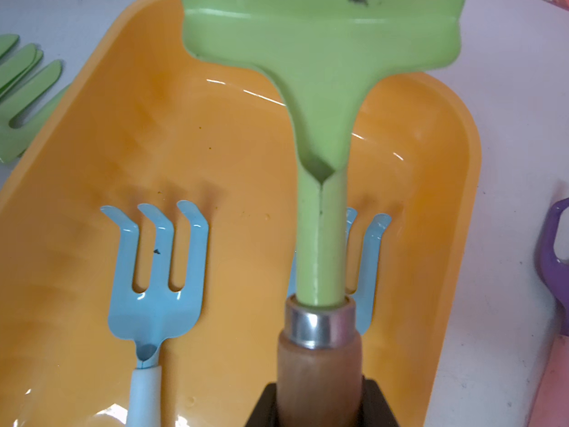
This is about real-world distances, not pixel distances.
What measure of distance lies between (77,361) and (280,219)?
6.51 inches

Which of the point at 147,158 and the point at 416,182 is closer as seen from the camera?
the point at 416,182

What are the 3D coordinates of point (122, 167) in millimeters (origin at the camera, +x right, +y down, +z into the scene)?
(-120, -32, 253)

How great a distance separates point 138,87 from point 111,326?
0.534ft

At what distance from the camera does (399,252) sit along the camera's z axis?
226 mm

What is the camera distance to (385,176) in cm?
24.9

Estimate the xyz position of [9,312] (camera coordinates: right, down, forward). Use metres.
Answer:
(-0.166, 0.057, 0.211)

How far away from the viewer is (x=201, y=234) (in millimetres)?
242

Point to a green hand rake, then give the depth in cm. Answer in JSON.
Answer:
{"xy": [322, 45], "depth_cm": 8.0}

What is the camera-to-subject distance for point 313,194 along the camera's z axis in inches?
3.10

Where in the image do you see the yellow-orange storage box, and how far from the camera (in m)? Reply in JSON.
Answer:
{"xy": [193, 150], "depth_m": 0.263}

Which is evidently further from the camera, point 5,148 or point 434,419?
point 5,148

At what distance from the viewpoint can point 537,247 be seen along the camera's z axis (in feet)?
0.77

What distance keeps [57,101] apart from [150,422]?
241 millimetres

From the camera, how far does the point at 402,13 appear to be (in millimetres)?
79

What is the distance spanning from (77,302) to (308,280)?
224mm

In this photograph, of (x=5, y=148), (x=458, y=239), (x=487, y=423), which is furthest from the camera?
(x=5, y=148)

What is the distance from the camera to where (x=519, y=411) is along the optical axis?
20.4 cm

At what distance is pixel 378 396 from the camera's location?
0.259 ft
